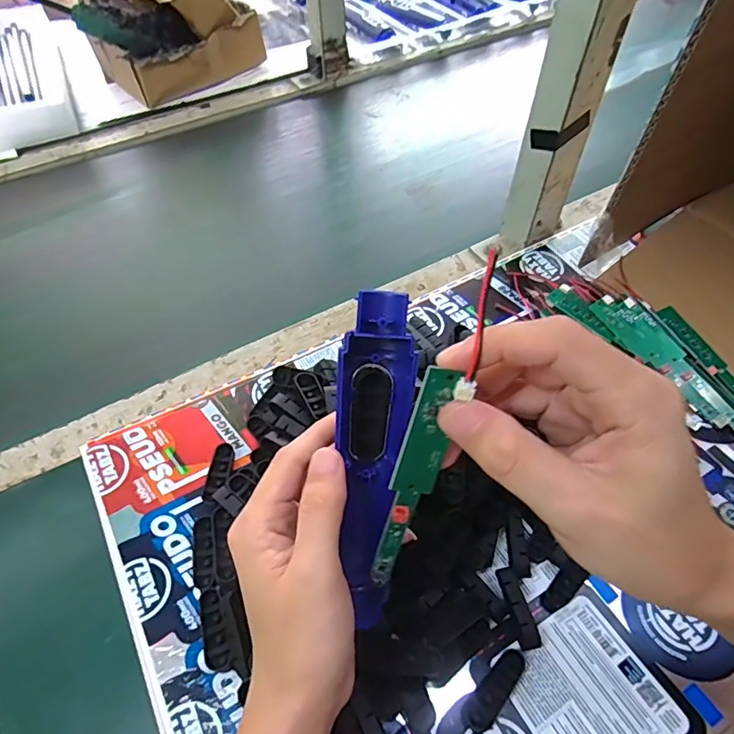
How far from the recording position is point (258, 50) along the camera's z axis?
77.7cm

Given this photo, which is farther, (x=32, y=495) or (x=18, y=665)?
(x=32, y=495)

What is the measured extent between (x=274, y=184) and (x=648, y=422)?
0.719 meters

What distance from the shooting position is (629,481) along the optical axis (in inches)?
7.16

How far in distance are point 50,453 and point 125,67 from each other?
0.551m

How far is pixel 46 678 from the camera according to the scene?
320 millimetres

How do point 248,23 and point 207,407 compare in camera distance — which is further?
point 248,23

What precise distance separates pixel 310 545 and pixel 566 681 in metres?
0.191

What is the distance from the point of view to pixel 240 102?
749 mm

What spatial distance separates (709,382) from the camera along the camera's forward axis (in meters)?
0.414

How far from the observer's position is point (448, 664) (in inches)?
11.96

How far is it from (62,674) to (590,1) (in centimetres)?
57.2

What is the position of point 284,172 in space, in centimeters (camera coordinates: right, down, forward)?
(-12.6, -29.7, 78.4)

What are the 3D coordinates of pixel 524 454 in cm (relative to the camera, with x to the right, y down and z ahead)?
(5.8, 3.2, 18.9)

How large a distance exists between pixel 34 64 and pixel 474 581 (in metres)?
0.940

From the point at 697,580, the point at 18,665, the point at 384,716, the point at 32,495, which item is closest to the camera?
the point at 697,580

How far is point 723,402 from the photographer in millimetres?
406

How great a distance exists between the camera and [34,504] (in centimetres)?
38.5

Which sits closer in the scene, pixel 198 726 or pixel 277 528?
pixel 277 528

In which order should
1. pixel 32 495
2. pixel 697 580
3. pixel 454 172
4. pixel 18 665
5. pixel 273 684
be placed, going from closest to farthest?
pixel 697 580 → pixel 273 684 → pixel 18 665 → pixel 32 495 → pixel 454 172

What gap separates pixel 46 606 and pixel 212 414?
0.168 m

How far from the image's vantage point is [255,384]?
1.429 feet

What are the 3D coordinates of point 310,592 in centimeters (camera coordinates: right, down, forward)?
(-2.5, 9.9, 22.5)
